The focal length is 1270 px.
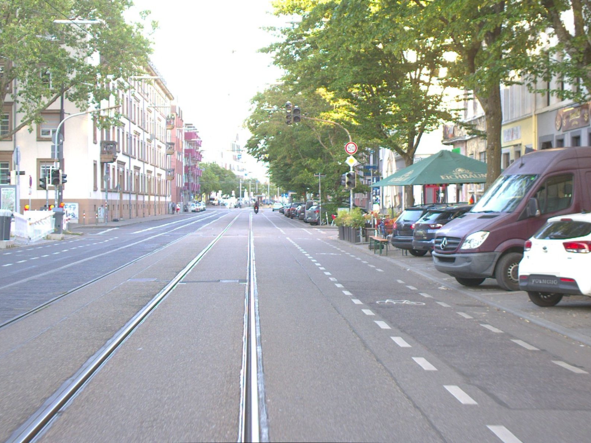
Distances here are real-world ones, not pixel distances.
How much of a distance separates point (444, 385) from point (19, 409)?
147 inches

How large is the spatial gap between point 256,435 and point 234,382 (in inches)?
89.4

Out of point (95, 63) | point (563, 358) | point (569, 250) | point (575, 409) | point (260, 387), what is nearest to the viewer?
point (575, 409)

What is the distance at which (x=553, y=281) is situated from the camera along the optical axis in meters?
18.6

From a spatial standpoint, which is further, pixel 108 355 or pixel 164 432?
pixel 108 355

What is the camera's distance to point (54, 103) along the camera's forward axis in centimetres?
7181

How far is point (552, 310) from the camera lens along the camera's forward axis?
19119 mm

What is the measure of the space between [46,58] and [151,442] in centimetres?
6408

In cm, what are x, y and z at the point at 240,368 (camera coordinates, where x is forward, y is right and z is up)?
(1162, -51, -135)

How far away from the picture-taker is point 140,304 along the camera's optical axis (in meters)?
18.9

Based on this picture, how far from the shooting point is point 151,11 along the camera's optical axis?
246 ft

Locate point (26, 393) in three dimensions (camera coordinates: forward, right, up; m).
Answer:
(10.07, -2.15, -1.36)

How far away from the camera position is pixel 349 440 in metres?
8.19

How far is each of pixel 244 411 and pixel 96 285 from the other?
14.6 metres

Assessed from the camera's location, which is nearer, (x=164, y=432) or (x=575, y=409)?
(x=164, y=432)

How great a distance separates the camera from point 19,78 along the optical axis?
255ft

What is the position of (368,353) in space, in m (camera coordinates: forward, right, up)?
(13.14, 0.75, -1.36)

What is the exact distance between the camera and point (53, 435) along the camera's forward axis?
836 cm

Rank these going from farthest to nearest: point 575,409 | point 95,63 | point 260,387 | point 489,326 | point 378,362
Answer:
point 95,63 → point 489,326 → point 378,362 → point 260,387 → point 575,409

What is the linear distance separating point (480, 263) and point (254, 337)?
9.00 m

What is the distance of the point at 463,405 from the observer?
32.4 feet

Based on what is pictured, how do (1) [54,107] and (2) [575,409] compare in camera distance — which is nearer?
(2) [575,409]

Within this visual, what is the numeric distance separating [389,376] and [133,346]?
3.13 m
